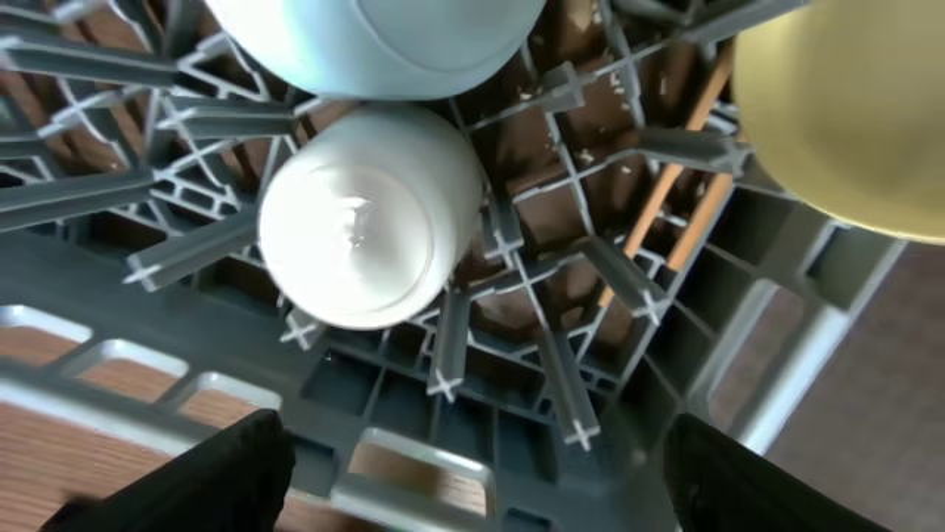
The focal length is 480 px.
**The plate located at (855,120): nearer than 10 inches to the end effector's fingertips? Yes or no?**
Yes.

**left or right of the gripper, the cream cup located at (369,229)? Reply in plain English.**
Relative to the gripper, the cream cup located at (369,229) is on the left.

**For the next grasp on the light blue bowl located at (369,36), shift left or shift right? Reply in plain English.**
With the gripper as reference, the light blue bowl located at (369,36) sits to the left.

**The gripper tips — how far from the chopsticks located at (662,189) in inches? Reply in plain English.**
The chopsticks located at (662,189) sit 7 inches from the gripper's fingertips.

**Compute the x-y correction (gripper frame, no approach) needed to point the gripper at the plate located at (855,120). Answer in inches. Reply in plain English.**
The sideways and vertical offset from the gripper's axis to the plate located at (855,120) is 5 inches right and 2 inches up.

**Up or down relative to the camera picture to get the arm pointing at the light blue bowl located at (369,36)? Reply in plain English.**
As shown by the wrist cam, the gripper reaches the light blue bowl located at (369,36) in aim by moving up.

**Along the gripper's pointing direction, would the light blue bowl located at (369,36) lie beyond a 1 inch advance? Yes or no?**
Yes.

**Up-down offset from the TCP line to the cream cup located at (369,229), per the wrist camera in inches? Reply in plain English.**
In tool coordinates, the vertical delta from the gripper's pointing axis to the cream cup located at (369,229) is 1 inch up.

